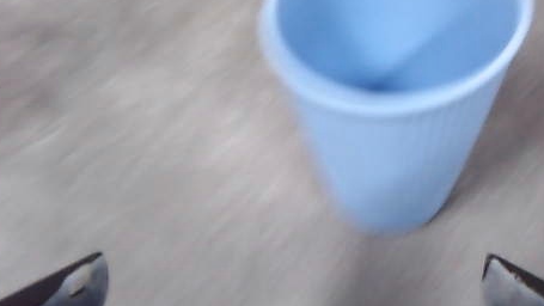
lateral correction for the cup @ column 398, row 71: right
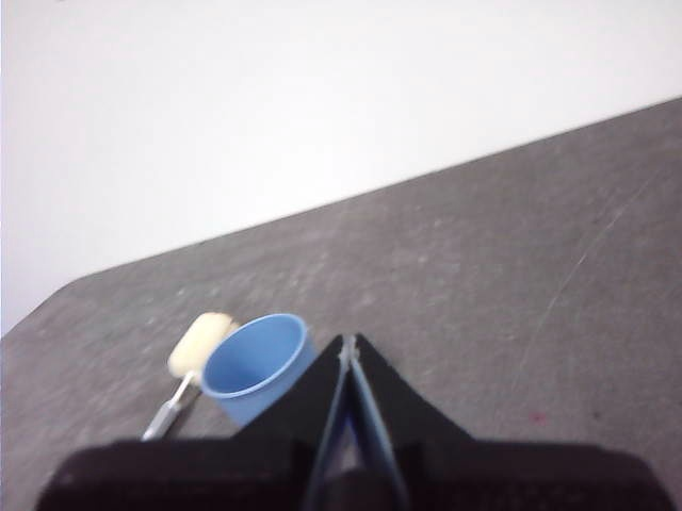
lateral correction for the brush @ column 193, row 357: left
